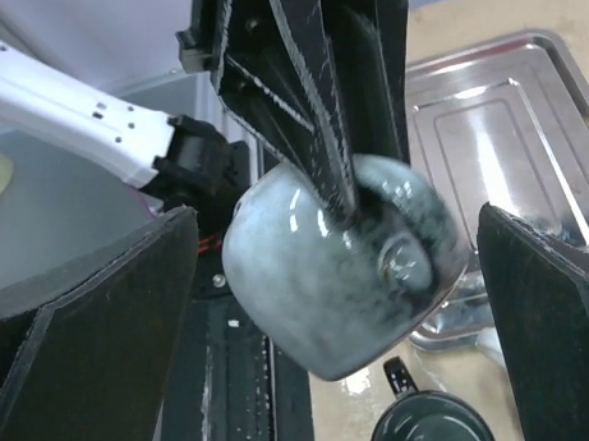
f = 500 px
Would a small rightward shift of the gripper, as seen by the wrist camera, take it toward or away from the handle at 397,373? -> toward
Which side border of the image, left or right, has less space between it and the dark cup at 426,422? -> right
